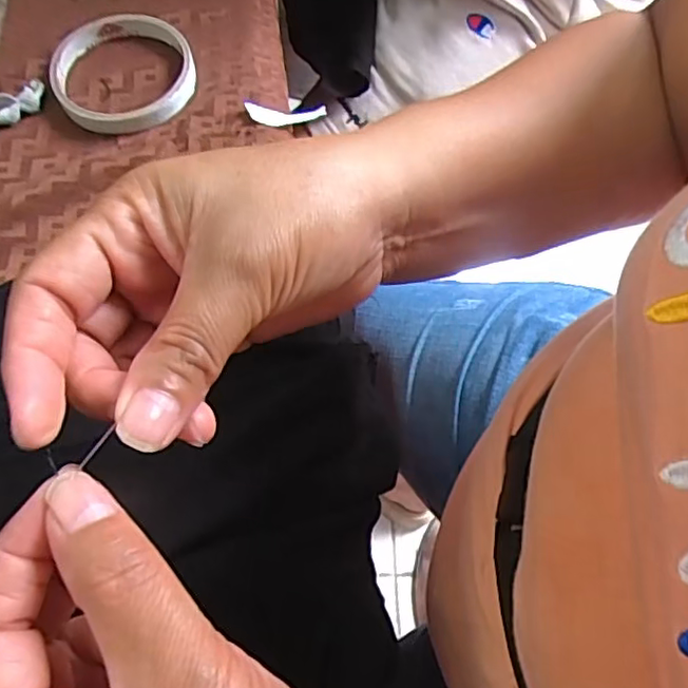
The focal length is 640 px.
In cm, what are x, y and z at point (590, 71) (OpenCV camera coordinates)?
(9.7, -10.7, 25.1)

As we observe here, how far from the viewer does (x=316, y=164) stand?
0.608ft

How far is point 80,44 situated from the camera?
40.0cm

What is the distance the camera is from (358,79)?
0.564 m

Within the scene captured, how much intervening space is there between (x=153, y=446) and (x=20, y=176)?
27.6cm

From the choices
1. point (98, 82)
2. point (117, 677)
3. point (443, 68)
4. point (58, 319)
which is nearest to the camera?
point (117, 677)

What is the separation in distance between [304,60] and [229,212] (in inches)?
17.65

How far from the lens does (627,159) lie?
262 millimetres

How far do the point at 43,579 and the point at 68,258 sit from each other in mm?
82

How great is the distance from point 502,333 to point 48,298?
1.135ft

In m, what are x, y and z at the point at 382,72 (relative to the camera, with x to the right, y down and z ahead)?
(0.035, -0.248, 0.582)

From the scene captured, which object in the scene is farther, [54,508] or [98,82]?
[98,82]

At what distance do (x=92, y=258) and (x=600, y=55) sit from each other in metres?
0.211

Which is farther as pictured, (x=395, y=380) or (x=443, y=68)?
(x=443, y=68)

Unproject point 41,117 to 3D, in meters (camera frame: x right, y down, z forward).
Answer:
(-0.180, -0.135, 0.381)

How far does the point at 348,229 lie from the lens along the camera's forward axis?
0.182 m

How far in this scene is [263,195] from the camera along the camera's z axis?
176 mm

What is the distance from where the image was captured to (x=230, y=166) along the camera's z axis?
182 millimetres

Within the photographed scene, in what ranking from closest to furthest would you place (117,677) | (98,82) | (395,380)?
(117,677), (98,82), (395,380)

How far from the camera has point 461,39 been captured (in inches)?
22.26

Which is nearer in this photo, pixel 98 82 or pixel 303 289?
pixel 303 289

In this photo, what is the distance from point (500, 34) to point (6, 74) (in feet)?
1.328

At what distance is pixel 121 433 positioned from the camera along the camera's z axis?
15.5cm
